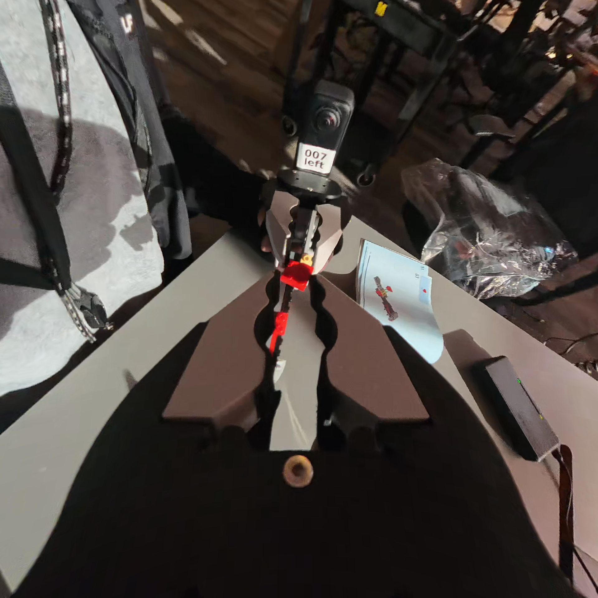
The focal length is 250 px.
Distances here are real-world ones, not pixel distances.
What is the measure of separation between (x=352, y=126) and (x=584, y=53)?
261.8cm

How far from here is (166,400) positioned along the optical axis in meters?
0.067

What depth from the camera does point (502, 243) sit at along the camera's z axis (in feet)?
2.382

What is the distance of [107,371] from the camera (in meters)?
0.261

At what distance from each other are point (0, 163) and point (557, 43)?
4.303m

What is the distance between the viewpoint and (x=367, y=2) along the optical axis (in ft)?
3.763

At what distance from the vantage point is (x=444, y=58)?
3.779ft

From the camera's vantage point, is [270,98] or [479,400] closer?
[479,400]

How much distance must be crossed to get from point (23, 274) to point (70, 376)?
11.7 centimetres

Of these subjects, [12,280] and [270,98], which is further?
[270,98]

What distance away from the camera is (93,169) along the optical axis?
20.3cm

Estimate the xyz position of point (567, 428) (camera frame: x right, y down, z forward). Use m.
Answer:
(0.409, 0.198, 0.383)

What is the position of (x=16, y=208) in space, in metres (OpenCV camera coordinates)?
(-0.192, -0.062, 0.170)

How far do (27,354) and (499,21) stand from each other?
4487 millimetres

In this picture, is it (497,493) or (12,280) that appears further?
(12,280)

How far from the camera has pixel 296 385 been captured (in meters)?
0.306

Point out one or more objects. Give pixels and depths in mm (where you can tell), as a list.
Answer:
- small red plate (295, 275): 151 mm
- black box (517, 411): 346 mm
- crumpled clear plastic bag (485, 233)
- instruction booklet (398, 297): 396 mm

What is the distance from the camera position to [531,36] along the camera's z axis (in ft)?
8.361
